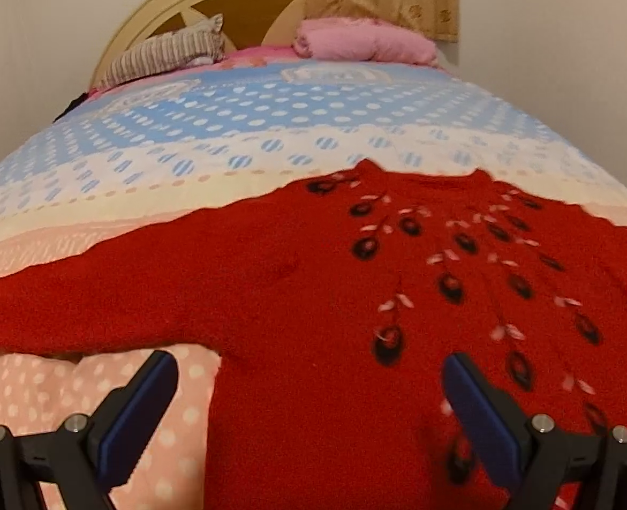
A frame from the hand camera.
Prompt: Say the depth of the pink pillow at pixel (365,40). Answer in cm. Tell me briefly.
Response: 98.0 centimeters from the camera.

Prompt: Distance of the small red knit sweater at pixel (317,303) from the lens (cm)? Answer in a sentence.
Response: It's about 19.8 centimeters away.

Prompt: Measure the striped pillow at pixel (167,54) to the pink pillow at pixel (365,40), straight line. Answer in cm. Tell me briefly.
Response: Straight line: 80.3 centimeters.

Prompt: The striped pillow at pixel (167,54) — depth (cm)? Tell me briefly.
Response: Maybe 107.8 centimeters.

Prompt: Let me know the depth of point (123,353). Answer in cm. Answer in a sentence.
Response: It's about 17.2 centimeters away.

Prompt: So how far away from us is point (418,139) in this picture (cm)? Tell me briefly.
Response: 41.8 centimeters.

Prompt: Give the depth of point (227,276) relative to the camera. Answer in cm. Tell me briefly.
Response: Approximately 21.7 centimeters.

